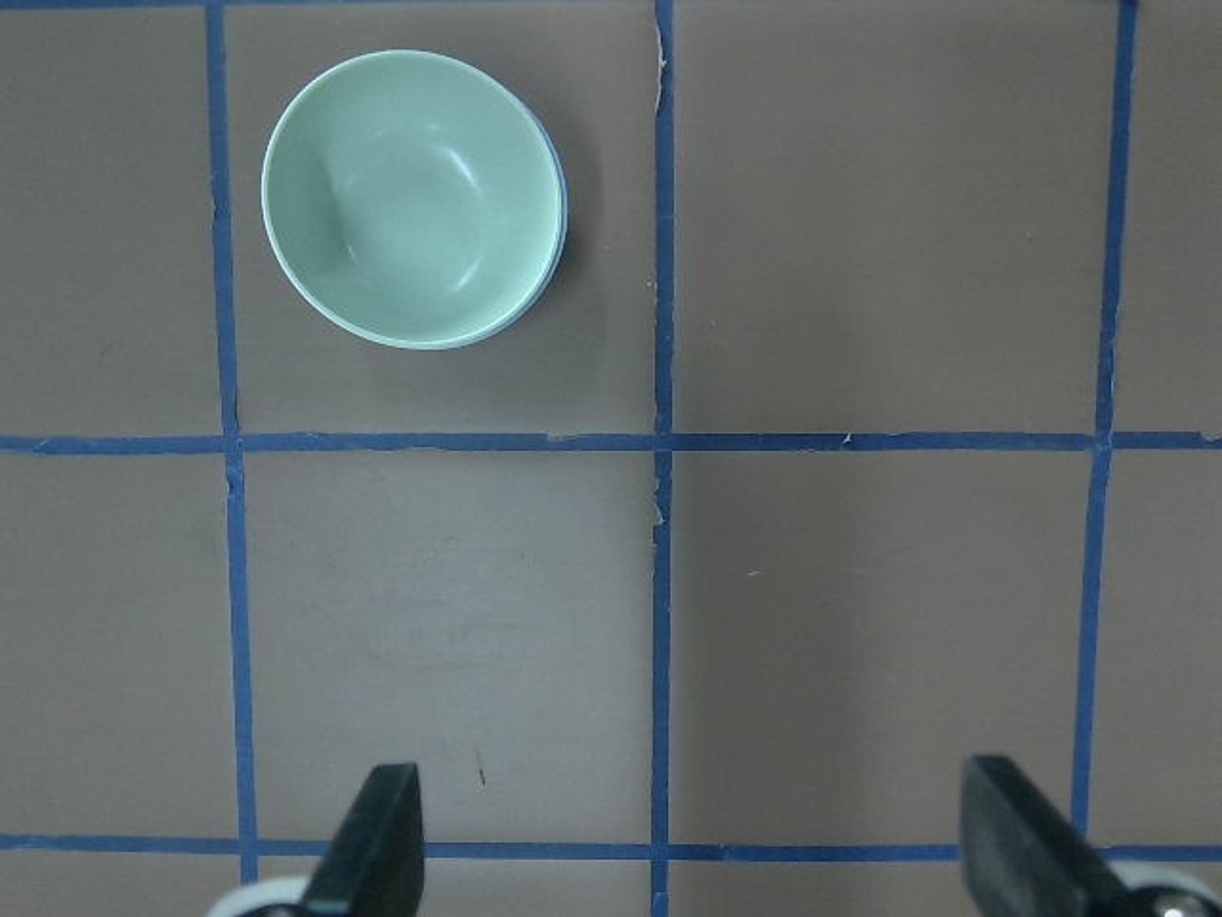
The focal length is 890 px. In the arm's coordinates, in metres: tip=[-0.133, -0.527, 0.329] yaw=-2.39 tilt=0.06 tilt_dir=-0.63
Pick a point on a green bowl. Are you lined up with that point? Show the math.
Green bowl: pixel (411, 191)
Where the gripper would land: (650, 532)
Gap right in the picture ≈ -0.122 m
Gap up in the picture ≈ 0.185 m
Picture right, in the arm's axes = (cos(yaw), sin(yaw)) = (cos(-2.39), sin(-2.39)) = (-0.731, -0.683)
Picture up, in the arm's axes = (-sin(yaw), cos(yaw)) = (0.683, -0.731)
Move = gap right · picture right + gap up · picture up = -0.122 · (-0.731, -0.683) + 0.185 · (0.683, -0.731) = (0.216, -0.052) m
New position = tip + move = (-0.133, -0.527) + (0.216, -0.052) = (0.083, -0.579) m
Length of the move = √(0.216² + (-0.052)²) = 0.222 m
Lined up (within 0.02 m)? 0.222 ≥ 0.02, so no
